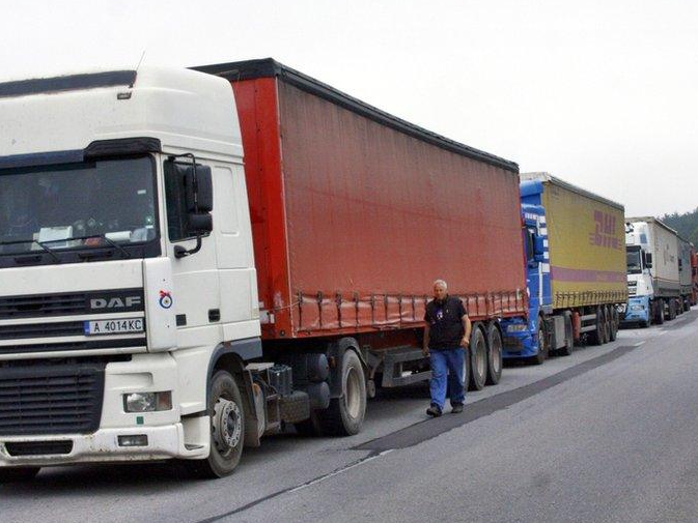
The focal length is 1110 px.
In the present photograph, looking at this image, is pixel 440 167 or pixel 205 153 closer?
pixel 205 153

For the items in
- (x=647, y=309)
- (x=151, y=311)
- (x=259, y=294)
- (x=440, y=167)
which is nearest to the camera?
(x=151, y=311)

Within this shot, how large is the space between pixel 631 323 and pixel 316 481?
3620 centimetres

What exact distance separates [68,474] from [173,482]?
4.93ft

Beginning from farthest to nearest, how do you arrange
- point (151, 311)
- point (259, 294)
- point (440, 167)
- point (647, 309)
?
point (647, 309)
point (440, 167)
point (259, 294)
point (151, 311)

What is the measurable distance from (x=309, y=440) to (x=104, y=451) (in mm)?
3907

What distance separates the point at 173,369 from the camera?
879 centimetres

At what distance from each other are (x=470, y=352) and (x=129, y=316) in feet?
32.2

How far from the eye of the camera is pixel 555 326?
24.8m

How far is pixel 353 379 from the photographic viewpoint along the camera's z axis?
41.6 feet

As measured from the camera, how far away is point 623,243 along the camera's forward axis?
34.9 meters

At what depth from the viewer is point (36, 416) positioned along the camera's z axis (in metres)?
8.88

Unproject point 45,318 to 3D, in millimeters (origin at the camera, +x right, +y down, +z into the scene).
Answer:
(-2366, 444, 8770)

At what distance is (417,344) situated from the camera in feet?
52.4

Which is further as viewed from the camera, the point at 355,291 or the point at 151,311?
the point at 355,291

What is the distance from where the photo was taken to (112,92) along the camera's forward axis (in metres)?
9.10

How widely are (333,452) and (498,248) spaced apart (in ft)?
30.8

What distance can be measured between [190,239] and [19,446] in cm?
213

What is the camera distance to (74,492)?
949 centimetres

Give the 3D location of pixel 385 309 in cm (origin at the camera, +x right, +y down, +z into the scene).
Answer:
(45, 59, 1376)

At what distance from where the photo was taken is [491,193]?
19.8 m

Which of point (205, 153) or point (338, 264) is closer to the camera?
point (205, 153)

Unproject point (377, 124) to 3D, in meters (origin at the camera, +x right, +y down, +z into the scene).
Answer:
(0.35, -1.73, 14.04)
